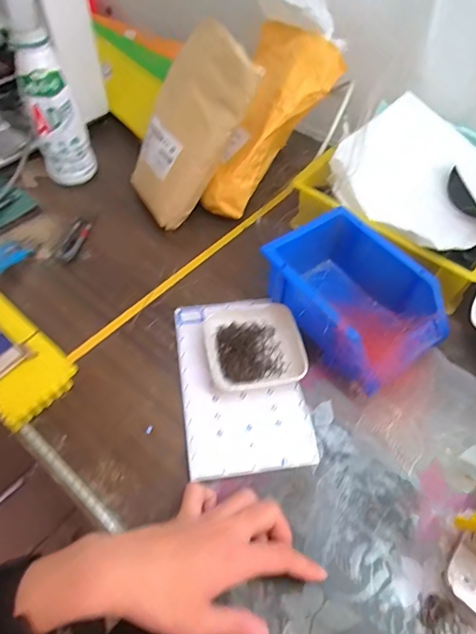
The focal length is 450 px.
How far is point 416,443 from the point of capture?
0.432 meters

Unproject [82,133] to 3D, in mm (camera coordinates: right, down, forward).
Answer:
(-213, -253, 617)

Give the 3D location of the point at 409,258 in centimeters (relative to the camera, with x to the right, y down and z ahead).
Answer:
(17.9, -6.1, 46.4)

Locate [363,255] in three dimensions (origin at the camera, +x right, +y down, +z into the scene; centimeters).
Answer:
(13.8, -6.7, 48.9)

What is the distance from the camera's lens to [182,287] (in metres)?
0.544

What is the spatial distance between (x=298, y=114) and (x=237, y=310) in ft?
0.844

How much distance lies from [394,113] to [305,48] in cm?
13.4

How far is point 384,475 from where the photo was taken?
41.1cm

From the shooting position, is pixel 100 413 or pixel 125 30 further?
pixel 125 30

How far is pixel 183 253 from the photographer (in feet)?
1.874

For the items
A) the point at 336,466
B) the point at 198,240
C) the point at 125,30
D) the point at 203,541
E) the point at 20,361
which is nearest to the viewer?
the point at 203,541

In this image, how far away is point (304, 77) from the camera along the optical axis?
0.538 m

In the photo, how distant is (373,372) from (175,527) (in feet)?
0.712

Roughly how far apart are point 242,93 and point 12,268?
34.4 cm

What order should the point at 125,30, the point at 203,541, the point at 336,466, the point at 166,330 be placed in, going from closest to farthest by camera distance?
the point at 203,541, the point at 336,466, the point at 166,330, the point at 125,30

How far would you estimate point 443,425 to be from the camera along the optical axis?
1.451 ft

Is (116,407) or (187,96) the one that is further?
(187,96)

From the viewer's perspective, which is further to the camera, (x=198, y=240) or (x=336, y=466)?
(x=198, y=240)

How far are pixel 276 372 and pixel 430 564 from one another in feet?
0.703

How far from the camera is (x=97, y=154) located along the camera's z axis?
0.674 m

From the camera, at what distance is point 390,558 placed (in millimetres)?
369

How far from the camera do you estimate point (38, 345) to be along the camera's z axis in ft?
1.554

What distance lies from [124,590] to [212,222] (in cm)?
44.2
